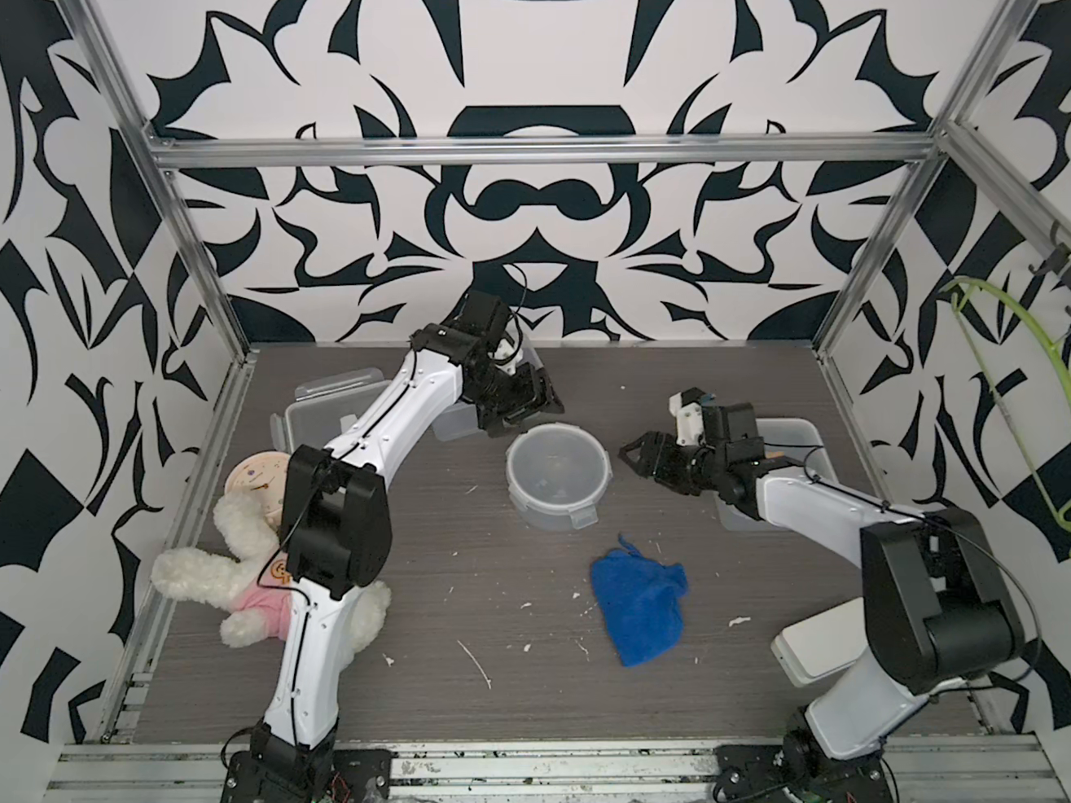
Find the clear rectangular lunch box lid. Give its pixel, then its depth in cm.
(314, 403), 113.0 cm
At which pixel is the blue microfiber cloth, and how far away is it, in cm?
(642, 596), 85.9 cm
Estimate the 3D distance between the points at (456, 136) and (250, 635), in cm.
76.2
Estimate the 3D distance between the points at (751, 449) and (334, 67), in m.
0.76
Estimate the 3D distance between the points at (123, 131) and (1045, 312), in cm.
127.7
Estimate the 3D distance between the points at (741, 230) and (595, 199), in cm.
26.8
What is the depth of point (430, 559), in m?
0.94
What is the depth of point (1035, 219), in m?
0.75
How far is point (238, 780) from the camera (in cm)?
74.7
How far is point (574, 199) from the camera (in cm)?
103.1
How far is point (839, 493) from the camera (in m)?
0.60
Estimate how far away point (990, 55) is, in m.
0.83
